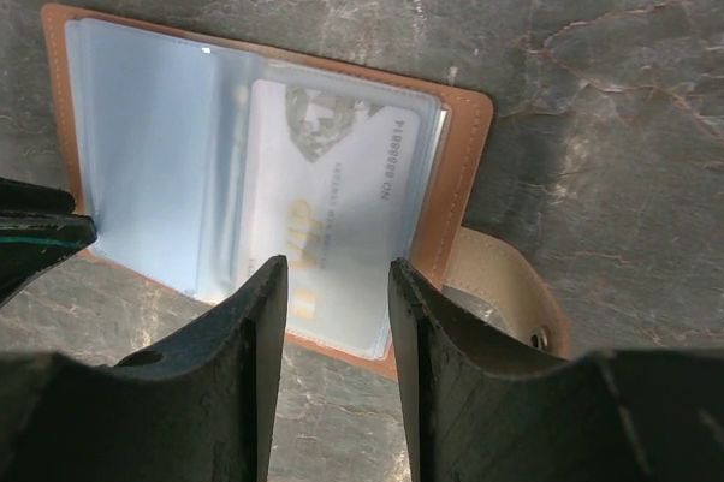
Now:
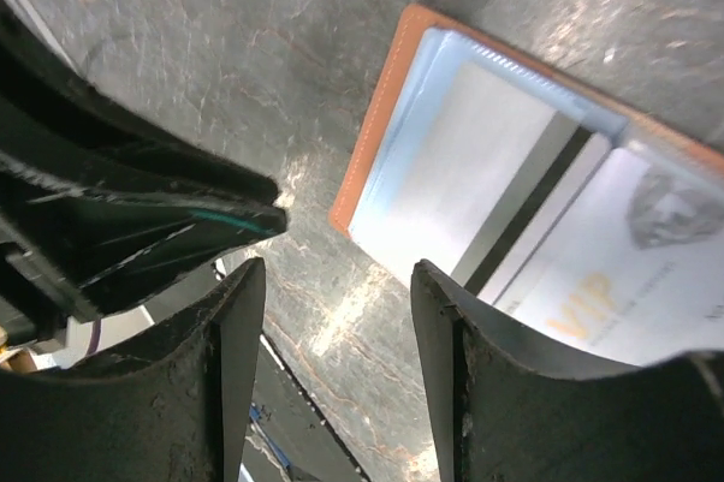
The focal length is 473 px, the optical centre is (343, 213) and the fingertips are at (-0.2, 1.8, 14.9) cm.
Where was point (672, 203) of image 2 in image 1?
[315, 111]
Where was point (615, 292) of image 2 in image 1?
[315, 210]
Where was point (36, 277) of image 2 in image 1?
out of view
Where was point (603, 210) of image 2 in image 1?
[272, 140]
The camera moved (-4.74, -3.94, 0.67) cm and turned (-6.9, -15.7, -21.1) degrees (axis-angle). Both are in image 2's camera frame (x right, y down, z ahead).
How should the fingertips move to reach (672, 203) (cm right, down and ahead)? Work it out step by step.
In image 1: (315, 111)
Lens distortion: small
Corrected for the turn = (315, 111) rotated by (6.9, 15.7, 21.1) degrees = (498, 67)
Disparity in x = 498 − 672 = -174 px
Pixels from centre = 498 − 343 = 155 px
Depth = (focal length × move right − pixels from centre × move ahead) / disparity = (473 × (-4.74) − 155 × 0.67) / (-174) = (-2242.02 − 103.85) / (-174) = -2345.87 / (-174) = 13.5 cm
Right of the camera ≈ 9.6 cm
Down from the camera ≈ -0.3 cm
From the fingertips = (right, down, depth) − fingertips = (9.6, -0.3, 13.5) − (-0.2, 1.8, 14.9) = (9.8, -2.1, -1.4) cm
Is that point where the fingertips would close? no
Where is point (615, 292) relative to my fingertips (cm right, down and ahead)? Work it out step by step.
In image 1: (315, 210)
Lens distortion: small
Corrected for the turn = (315, 210) rotated by (6.9, 15.7, 21.1) degrees = (458, 167)
Disparity in x = 458 − 615 = -157 px
Pixels from centre = 458 − 343 = 115 px
Depth = (focal length × move right − pixels from centre × move ahead) / disparity = (473 × (-4.74) − 115 × 0.67) / (-157) = (-2242.02 − 77.05) / (-157) = -2319.07 / (-157) = 14.8 cm
Right of the camera = (x − centre x) × depth / focal length = (615 − 343) × 14.8 / 473 = 8.5 cm
Down from the camera = (y − centre y) × depth / focal length = (292 − 213) × 14.8 / 473 = 2.5 cm
From the fingertips = (right, down, depth) − fingertips = (8.5, 2.5, 14.8) − (-0.2, 1.8, 14.9) = (8.7, 0.7, -0.1) cm
Is that point where the fingertips would close? no
